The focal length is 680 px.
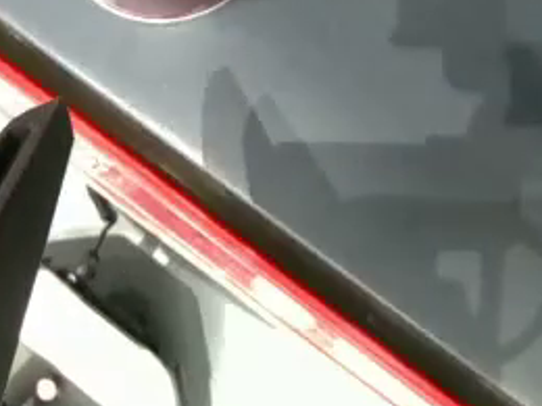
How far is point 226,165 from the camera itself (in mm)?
218

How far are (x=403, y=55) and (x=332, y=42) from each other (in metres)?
0.023

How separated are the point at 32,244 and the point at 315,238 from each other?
11.9 cm

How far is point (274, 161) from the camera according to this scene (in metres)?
0.217

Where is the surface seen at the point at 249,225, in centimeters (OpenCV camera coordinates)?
(-0.7, 0.7, 21.8)

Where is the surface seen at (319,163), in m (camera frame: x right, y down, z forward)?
(0.015, -0.013, 0.216)

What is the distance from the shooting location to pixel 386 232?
8.41 inches

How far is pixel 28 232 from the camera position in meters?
0.105

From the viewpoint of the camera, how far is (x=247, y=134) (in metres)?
0.218

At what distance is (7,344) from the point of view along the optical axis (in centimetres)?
9.9

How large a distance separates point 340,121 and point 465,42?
4.8 centimetres

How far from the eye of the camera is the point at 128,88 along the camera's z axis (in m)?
0.222

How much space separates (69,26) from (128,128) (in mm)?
40

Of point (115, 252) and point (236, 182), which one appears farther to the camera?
point (115, 252)

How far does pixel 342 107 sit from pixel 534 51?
0.210ft

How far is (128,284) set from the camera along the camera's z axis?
40.70 inches

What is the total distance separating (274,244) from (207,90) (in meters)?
0.054

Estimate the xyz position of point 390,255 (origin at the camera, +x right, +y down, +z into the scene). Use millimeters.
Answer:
(37, 16, 213)

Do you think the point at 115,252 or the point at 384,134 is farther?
the point at 115,252

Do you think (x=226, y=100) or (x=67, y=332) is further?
(x=67, y=332)

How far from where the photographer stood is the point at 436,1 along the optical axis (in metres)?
0.216
